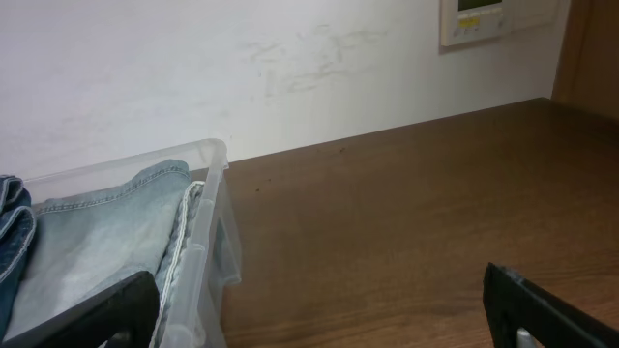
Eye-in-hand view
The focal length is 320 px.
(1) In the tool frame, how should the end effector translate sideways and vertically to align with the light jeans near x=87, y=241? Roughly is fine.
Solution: Left: 21 centimetres; down: 11 centimetres.
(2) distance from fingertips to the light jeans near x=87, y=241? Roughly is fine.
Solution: 29 centimetres.
